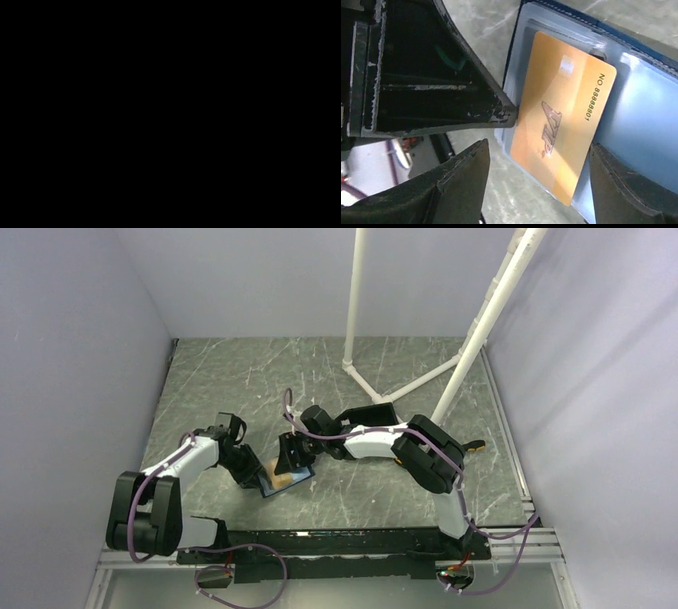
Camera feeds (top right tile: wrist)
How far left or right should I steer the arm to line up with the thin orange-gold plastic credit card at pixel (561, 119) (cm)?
right: 1.2 centimetres
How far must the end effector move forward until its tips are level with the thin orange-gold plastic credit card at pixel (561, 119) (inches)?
0.6 inches
